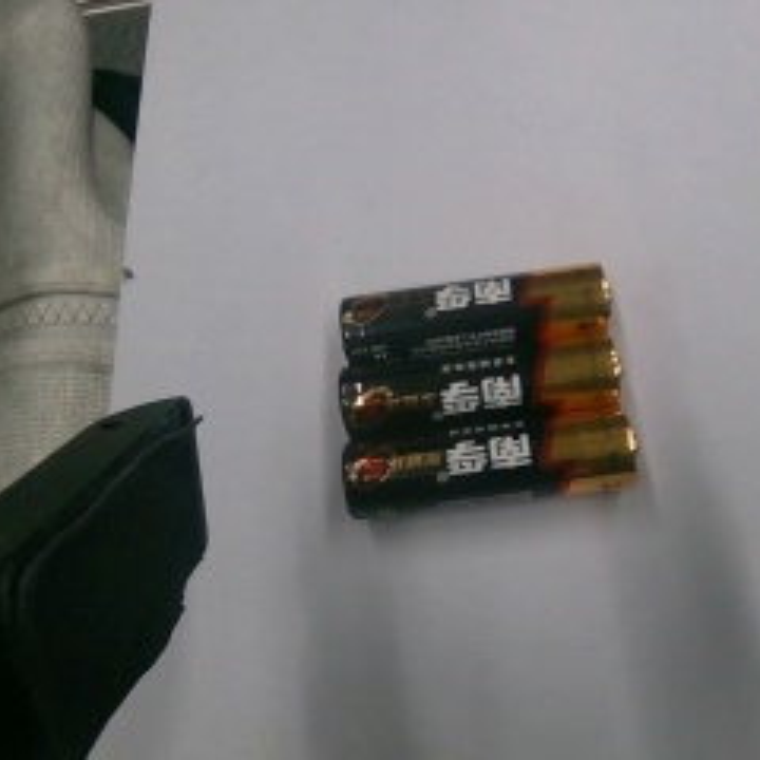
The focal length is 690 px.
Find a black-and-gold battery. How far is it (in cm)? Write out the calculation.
Location: (552, 378)
Endpoints: (344, 405), (617, 373)
Apparent size = √((617 − 344)² + (405 − 373)²) = 275 px
Actual size ≈ 4.7 cm
Distance = focal length × actual size ÷ apparent size = 690 × 4.7 ÷ 275 = 11.8 cm
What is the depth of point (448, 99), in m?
0.160
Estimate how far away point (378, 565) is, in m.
0.124
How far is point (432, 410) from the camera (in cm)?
11.7
